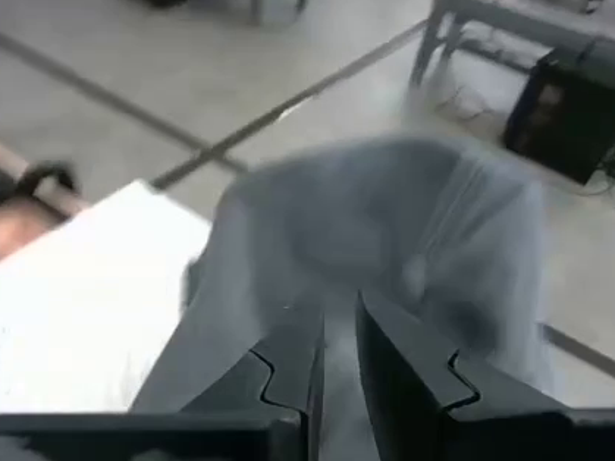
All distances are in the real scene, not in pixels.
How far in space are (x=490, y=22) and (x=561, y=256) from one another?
4.317 ft

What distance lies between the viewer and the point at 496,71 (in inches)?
122.11

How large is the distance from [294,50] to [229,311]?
302.1cm

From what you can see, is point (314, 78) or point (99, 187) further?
point (314, 78)

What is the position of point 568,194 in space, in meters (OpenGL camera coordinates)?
(1.255, 0.173, -2.288)

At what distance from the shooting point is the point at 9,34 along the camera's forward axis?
2.658m

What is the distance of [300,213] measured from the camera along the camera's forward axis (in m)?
0.232

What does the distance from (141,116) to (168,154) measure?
330mm

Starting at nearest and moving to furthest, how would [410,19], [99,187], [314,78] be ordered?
[99,187]
[314,78]
[410,19]

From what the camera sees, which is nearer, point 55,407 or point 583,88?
point 55,407

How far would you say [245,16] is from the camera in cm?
326.7

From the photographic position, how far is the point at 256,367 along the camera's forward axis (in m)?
0.069

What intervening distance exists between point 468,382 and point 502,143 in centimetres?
271.5

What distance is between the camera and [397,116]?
102.48 inches

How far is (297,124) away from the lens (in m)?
2.409

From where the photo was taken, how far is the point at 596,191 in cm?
233.6

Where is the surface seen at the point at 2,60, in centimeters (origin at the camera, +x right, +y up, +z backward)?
(-158.3, 87.9, -245.6)

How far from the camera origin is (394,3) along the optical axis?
12.653 ft

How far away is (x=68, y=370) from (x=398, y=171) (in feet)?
0.832

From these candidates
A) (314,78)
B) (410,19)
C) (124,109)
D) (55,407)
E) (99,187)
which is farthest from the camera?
(410,19)

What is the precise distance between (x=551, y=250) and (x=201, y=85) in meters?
1.886

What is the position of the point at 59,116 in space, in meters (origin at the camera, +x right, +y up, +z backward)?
(-1.146, 0.525, -2.195)

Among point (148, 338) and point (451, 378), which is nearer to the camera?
point (451, 378)
